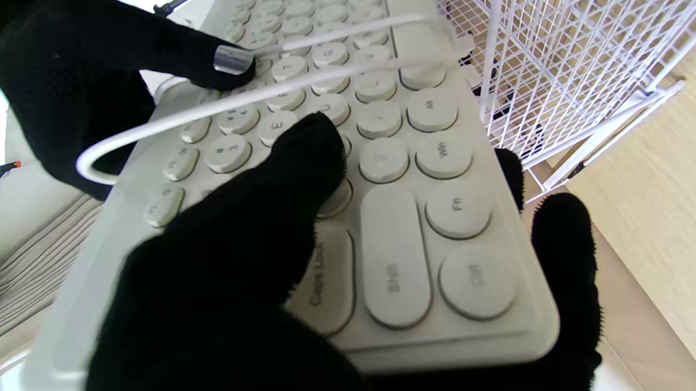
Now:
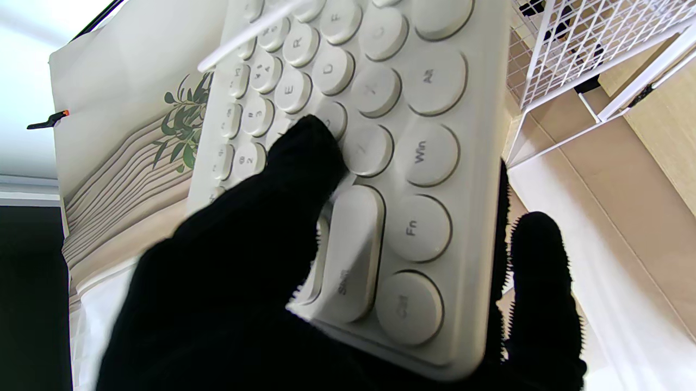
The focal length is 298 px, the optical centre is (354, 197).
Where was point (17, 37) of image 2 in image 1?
out of view
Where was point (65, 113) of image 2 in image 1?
[16, 164]
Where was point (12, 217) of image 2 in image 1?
out of view
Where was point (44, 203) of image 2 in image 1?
out of view
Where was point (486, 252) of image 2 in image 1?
moved
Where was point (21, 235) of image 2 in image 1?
out of view
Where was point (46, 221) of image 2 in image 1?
out of view
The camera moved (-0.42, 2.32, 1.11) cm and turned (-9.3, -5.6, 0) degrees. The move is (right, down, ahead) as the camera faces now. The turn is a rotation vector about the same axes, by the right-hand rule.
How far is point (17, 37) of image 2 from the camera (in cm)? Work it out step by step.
In image 1: out of view, so can't triangulate
Depth by eye ≈ 109.4 cm
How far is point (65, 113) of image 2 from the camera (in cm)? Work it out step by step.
In image 1: (16, 164)
Lens distortion: too large to triangulate
Depth by eye ≈ 94.5 cm
